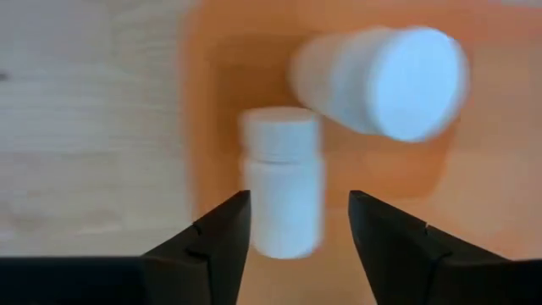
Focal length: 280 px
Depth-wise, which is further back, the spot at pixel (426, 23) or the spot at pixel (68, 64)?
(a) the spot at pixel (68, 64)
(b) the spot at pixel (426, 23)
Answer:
(b) the spot at pixel (426, 23)
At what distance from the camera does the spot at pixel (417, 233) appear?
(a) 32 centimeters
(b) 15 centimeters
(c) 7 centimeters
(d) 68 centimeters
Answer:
(c) 7 centimeters
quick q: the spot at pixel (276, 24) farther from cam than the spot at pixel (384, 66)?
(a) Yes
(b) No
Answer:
(a) Yes
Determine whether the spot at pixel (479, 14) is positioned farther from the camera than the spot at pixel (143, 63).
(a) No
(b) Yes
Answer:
(b) Yes
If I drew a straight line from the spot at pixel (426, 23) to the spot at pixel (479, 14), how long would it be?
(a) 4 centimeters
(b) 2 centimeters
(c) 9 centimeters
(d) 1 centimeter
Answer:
(a) 4 centimeters
